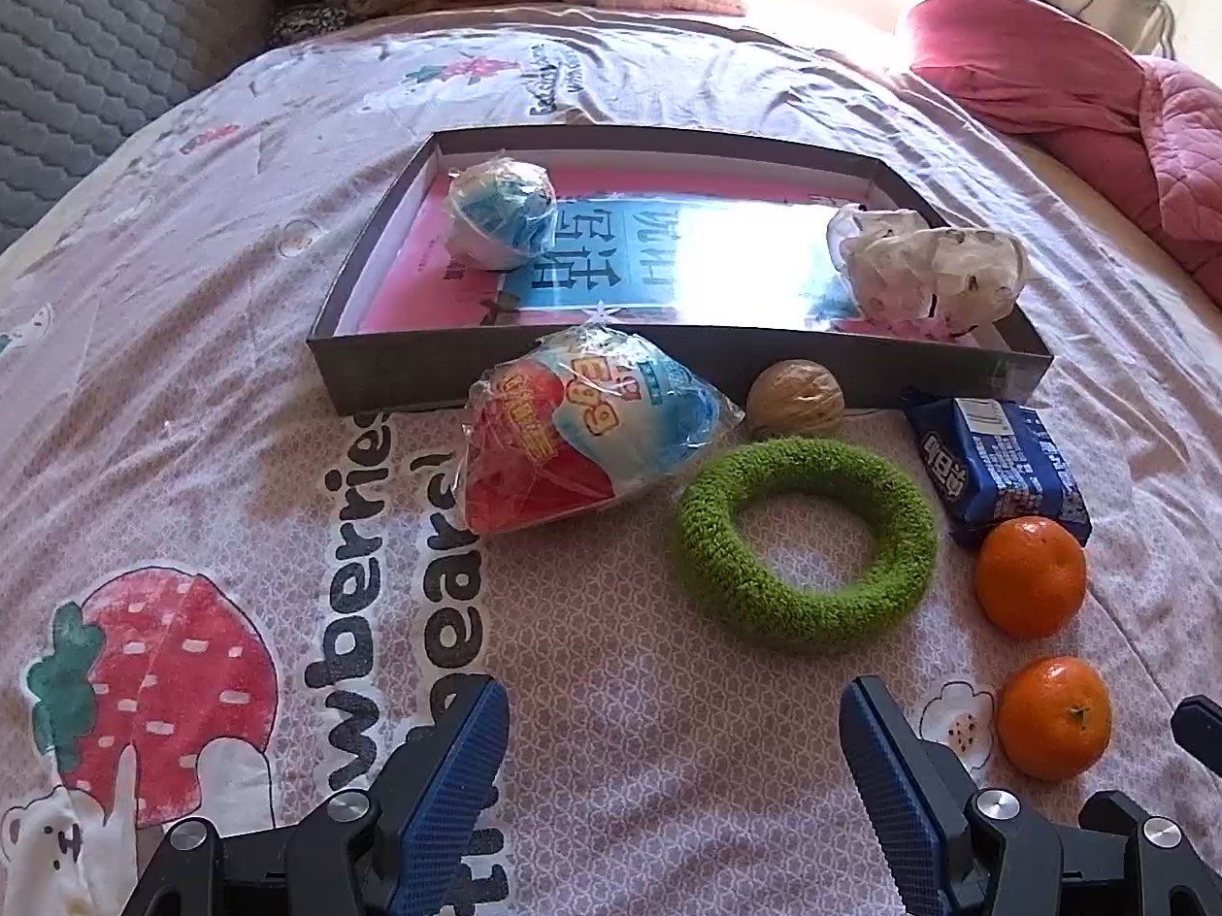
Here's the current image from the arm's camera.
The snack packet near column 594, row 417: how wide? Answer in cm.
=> 6.9 centimeters
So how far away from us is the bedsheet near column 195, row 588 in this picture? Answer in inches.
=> 5.5 inches
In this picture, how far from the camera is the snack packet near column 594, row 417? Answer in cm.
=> 14.5 centimeters
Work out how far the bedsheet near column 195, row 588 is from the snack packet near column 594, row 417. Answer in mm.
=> 137 millimeters
